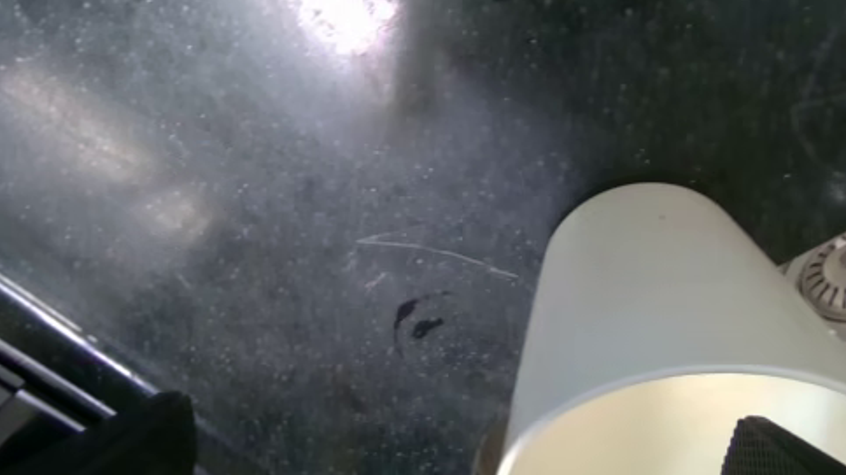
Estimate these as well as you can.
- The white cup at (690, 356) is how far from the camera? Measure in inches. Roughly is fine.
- around 3 inches
